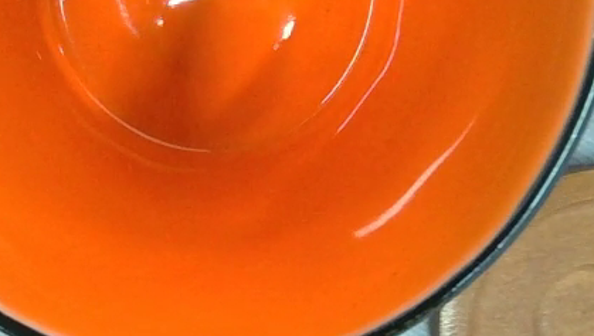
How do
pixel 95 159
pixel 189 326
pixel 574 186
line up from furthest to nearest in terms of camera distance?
pixel 574 186 > pixel 95 159 > pixel 189 326

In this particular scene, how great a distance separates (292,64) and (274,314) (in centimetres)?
7.3

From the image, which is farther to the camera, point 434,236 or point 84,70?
point 84,70

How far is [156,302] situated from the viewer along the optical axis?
0.086 meters

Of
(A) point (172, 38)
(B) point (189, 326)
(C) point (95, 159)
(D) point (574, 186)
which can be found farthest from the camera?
(D) point (574, 186)

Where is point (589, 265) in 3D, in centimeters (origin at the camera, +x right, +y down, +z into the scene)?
(10.5, 3.6, 23.2)

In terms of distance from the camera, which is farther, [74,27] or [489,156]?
[74,27]

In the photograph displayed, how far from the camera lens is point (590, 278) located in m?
0.234

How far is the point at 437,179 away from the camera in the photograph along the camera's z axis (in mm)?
92

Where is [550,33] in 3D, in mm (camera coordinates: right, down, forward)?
(32, -17, 83)

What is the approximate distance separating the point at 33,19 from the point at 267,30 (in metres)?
0.051

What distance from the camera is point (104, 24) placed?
0.447ft

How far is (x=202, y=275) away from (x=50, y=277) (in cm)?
2.3

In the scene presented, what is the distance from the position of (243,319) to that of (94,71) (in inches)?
3.06

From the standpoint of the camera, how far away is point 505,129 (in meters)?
0.086

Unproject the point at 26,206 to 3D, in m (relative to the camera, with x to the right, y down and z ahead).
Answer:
(-0.042, 0.006, 0.090)

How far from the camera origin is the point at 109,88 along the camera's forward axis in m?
0.138

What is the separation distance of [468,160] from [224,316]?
0.041m

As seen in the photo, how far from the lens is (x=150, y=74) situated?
0.140 metres

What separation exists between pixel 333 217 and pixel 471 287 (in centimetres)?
14.0

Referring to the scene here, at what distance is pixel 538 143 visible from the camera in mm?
81

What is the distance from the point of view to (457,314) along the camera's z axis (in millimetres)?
225

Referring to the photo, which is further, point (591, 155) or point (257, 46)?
point (591, 155)
